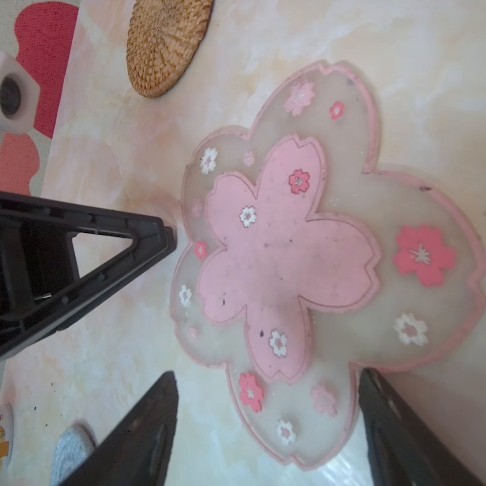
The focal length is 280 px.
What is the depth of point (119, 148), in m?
0.240
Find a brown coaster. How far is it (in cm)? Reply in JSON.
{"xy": [170, 19], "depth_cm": 20.4}
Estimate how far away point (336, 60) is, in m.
0.118
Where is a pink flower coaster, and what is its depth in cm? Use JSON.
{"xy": [331, 269], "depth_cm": 11.0}
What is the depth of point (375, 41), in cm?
10.9
